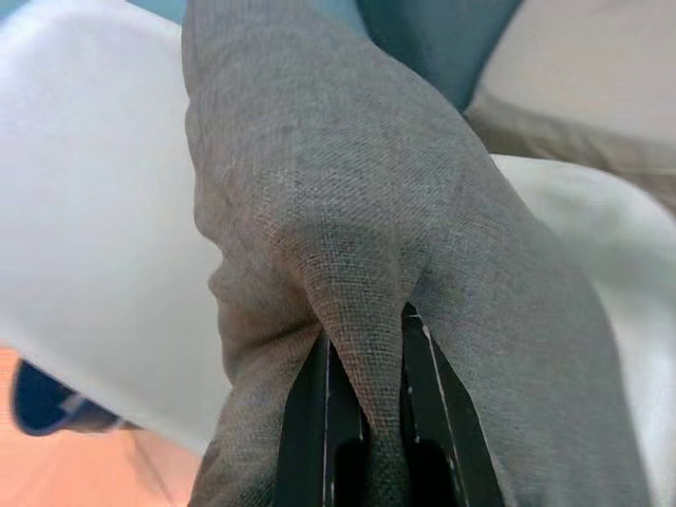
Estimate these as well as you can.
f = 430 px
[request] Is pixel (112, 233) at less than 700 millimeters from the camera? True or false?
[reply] True.
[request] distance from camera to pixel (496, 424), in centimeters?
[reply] 11 centimeters.
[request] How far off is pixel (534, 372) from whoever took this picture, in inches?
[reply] 5 inches.
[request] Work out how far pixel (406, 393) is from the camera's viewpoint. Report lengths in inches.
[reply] 3 inches.
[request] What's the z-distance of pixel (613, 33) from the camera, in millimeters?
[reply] 509 millimeters.
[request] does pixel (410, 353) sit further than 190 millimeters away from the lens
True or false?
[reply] False.
